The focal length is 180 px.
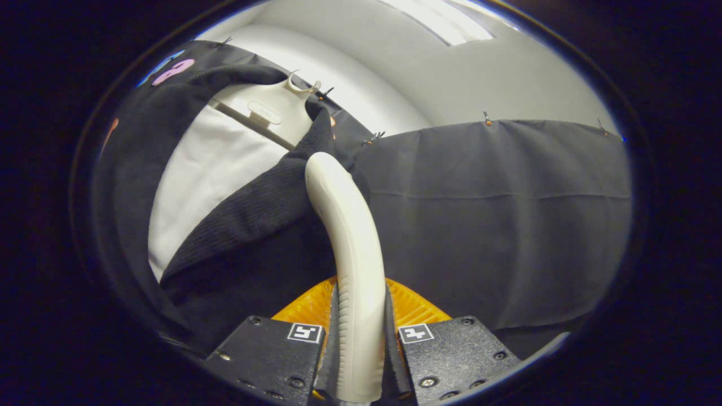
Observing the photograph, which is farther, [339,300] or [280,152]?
[280,152]

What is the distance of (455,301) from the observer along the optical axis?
0.293 m

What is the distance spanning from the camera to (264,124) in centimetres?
14.6

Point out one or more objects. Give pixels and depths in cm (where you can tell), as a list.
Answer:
- dark ribbed garment (248, 220): 10.9 cm
- steamer handle (348, 248): 11.4 cm
- white hanger (271, 110)

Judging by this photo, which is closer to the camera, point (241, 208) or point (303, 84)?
point (241, 208)

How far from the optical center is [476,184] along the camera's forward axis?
0.401 meters

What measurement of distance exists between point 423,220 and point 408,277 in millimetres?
169

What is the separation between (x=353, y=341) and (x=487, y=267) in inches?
13.41

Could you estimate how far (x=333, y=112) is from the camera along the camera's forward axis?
0.806 meters

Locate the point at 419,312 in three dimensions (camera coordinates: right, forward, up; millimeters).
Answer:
(30, 83, -70)

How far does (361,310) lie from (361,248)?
0.046 metres

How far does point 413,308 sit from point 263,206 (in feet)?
0.421

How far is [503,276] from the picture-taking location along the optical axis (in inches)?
10.11

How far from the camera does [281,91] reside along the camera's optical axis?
17.0 centimetres

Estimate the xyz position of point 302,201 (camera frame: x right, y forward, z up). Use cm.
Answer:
(-5.3, 14.4, 0.5)

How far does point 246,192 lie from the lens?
0.112 metres

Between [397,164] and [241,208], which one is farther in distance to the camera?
[397,164]

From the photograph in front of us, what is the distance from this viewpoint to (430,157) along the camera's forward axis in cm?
55.2
